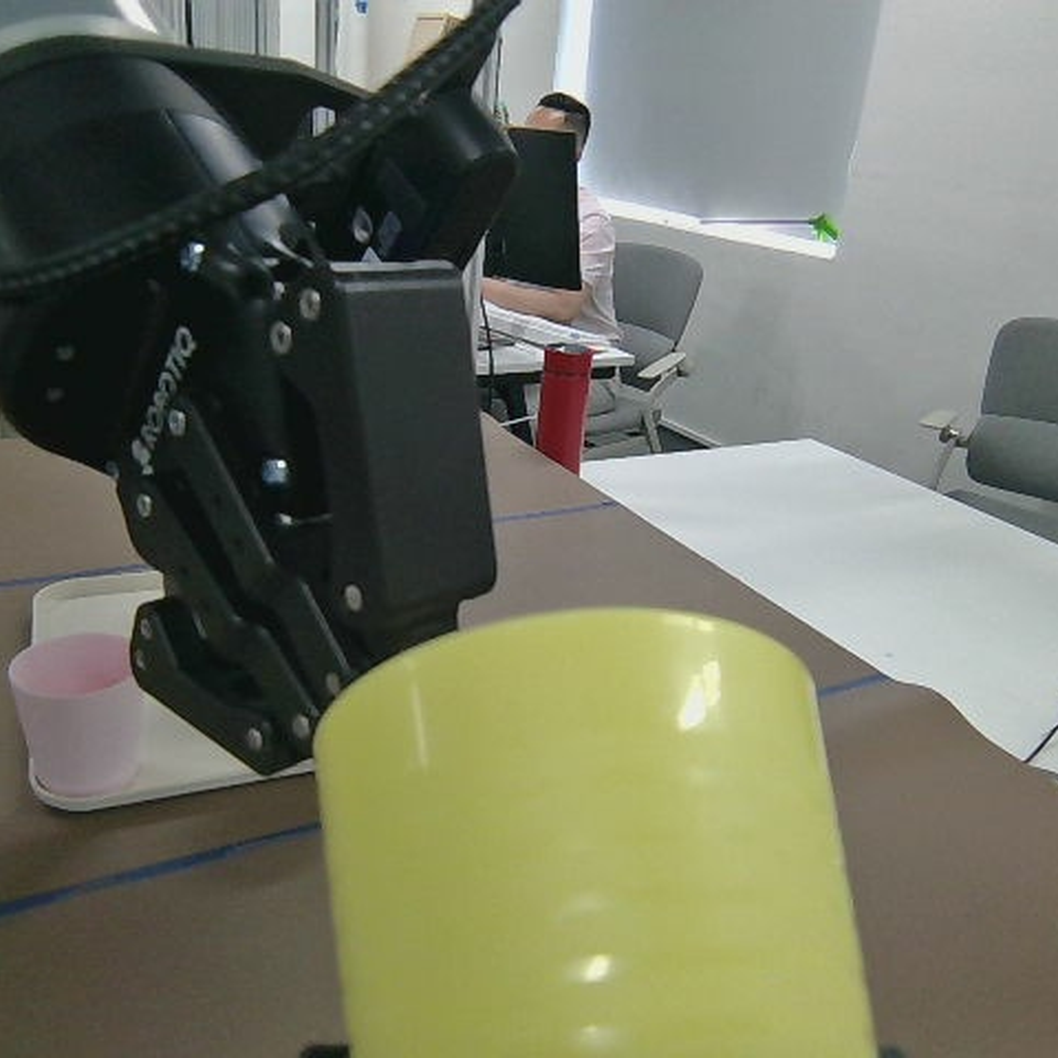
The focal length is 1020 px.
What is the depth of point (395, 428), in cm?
18.2
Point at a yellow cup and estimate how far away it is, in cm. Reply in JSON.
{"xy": [585, 847], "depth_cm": 12.4}
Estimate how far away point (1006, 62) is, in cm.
261.8
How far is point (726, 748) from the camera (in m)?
0.132
